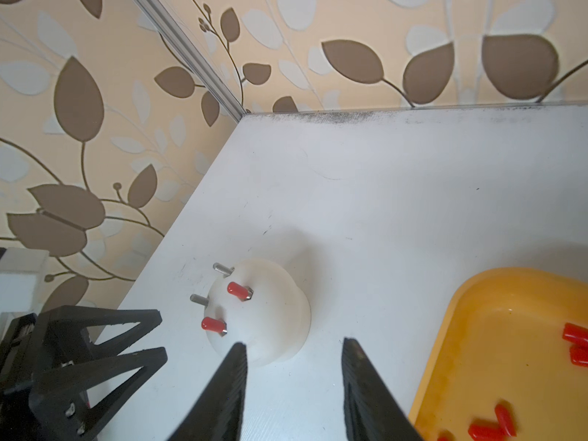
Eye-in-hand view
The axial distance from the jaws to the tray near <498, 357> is 8.5 cm.
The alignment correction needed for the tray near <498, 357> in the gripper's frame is 18.6 cm to the right and 11.8 cm down.
